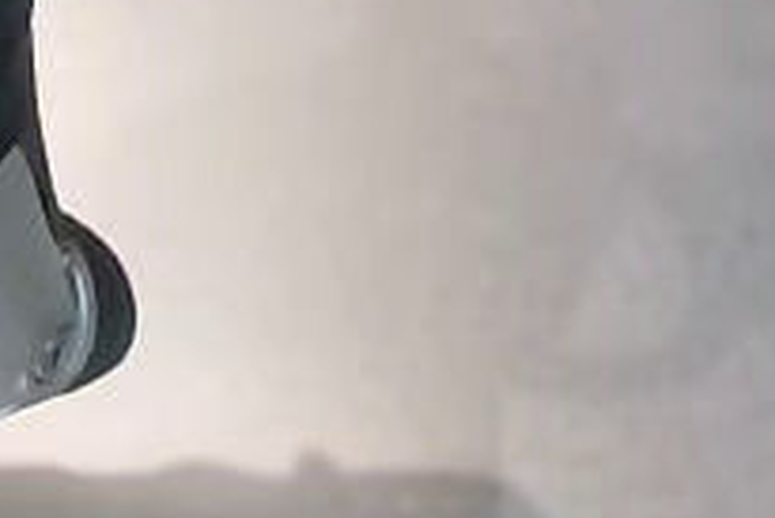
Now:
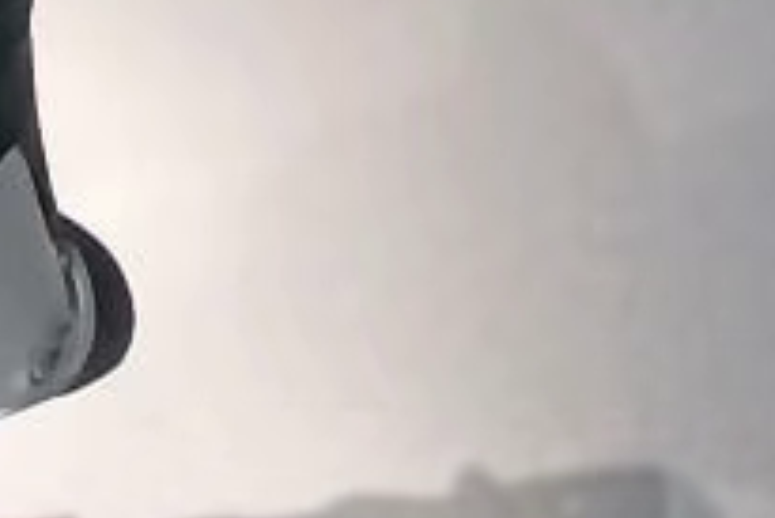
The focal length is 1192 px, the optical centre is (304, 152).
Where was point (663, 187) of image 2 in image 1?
[542, 195]
